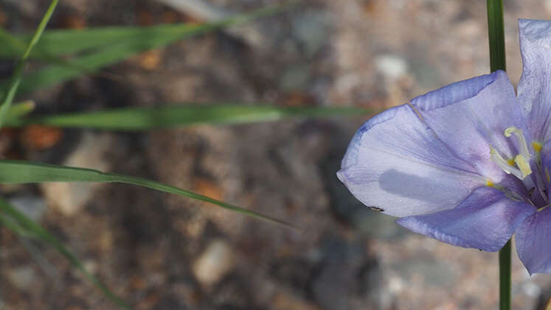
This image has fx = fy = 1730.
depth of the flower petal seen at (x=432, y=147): 21 cm
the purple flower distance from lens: 22 cm
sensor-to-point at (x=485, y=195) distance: 21 cm
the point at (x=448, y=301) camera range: 35 cm
